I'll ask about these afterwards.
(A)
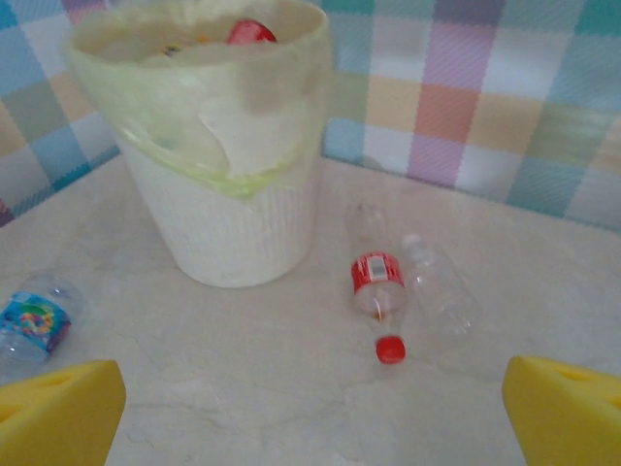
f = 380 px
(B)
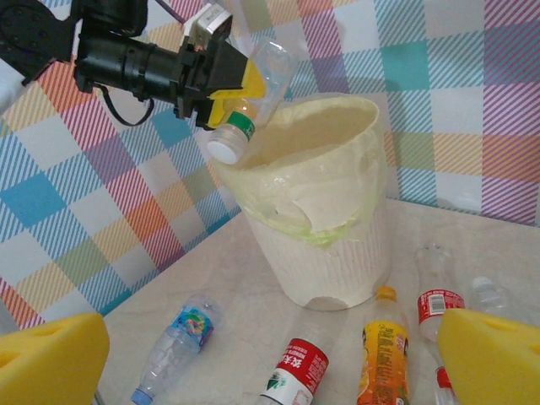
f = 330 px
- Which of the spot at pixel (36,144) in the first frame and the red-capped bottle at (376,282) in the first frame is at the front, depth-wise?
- Weighing the spot at pixel (36,144) in the first frame against the red-capped bottle at (376,282) in the first frame for camera distance, the nearer is the red-capped bottle at (376,282) in the first frame.
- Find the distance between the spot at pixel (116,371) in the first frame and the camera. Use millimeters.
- The distance from the camera to the spot at pixel (116,371) in the first frame is 91 mm.
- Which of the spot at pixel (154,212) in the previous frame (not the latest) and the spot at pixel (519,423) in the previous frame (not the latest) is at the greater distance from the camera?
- Checking the spot at pixel (154,212) in the previous frame (not the latest) against the spot at pixel (519,423) in the previous frame (not the latest), the farther from the camera turns out to be the spot at pixel (154,212) in the previous frame (not the latest).
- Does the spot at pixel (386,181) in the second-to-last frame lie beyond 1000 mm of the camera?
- no
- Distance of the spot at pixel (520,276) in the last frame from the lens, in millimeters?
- The range from the camera to the spot at pixel (520,276) in the last frame is 518 mm.
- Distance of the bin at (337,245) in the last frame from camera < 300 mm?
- no
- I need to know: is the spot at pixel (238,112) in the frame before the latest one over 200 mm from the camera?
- yes
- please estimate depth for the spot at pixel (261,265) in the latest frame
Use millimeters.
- The distance between the lens and the spot at pixel (261,265) in the latest frame is 740 mm.
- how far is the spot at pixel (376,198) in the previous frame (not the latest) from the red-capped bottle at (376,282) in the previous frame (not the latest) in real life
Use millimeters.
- The 3D distance between the red-capped bottle at (376,282) in the previous frame (not the latest) and the spot at pixel (376,198) in the previous frame (not the latest) comes to 243 mm.
